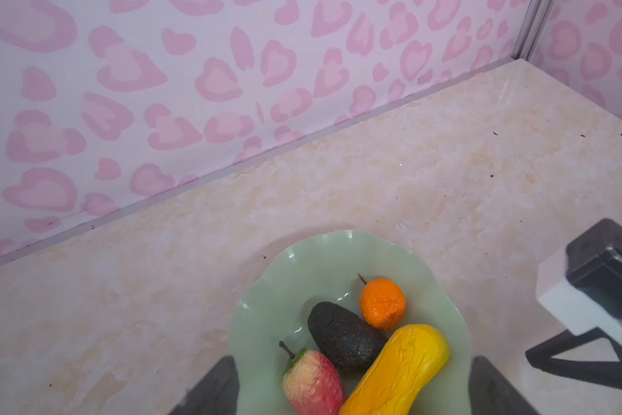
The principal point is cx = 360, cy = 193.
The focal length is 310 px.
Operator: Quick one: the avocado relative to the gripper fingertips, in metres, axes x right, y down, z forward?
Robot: (0.000, 0.083, 0.209)
